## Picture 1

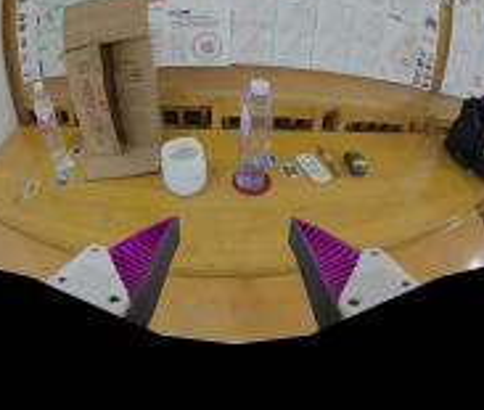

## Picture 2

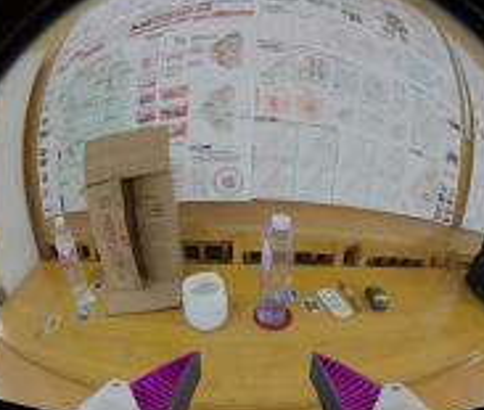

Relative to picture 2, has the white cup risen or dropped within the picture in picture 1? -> risen
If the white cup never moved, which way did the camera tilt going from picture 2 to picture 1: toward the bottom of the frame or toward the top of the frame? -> toward the bottom of the frame
